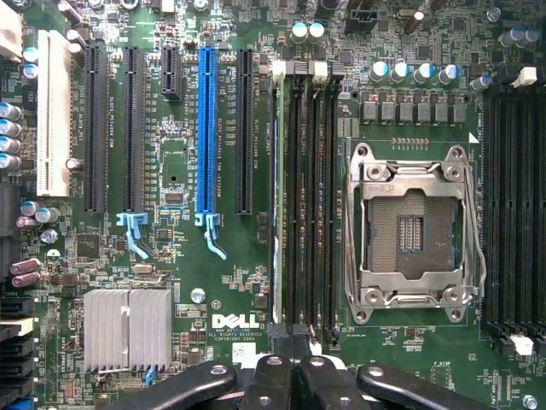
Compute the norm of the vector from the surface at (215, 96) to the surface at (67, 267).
12.7 cm
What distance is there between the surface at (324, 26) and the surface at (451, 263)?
15.7 cm
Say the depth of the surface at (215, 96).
18.5 cm
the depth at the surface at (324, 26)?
19.4 cm
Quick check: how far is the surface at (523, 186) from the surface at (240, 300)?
17.9 cm
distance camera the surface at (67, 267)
18.8 cm
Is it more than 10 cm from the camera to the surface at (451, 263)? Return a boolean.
True
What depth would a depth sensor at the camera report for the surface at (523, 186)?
19.6 cm
